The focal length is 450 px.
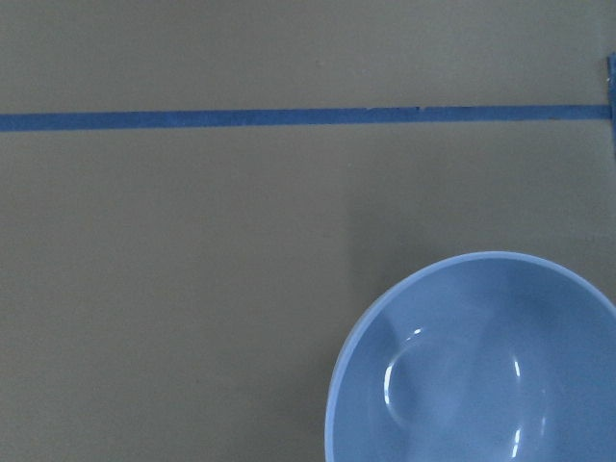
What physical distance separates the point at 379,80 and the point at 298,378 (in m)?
0.18

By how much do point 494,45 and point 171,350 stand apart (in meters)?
0.27

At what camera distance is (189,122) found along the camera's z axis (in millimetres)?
254

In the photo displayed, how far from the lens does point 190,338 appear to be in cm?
24.4

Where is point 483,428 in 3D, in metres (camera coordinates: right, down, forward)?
(0.096, 0.107, 0.244)

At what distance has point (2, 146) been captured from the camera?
0.24 meters

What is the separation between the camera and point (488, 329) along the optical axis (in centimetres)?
24.6

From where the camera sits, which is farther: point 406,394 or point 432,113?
point 432,113

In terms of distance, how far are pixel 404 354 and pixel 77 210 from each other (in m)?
0.20

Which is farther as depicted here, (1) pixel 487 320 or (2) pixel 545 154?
(2) pixel 545 154

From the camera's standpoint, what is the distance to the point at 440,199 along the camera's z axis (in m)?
0.27

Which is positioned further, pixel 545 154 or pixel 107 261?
pixel 545 154

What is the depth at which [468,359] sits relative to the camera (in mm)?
246

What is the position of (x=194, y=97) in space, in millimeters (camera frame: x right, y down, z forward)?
(-65, -77, 256)

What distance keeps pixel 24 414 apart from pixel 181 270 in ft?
0.36

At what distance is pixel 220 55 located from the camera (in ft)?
0.85

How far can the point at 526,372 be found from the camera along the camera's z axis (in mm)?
245

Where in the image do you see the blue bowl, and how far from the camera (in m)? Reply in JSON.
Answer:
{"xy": [481, 366], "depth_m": 0.246}
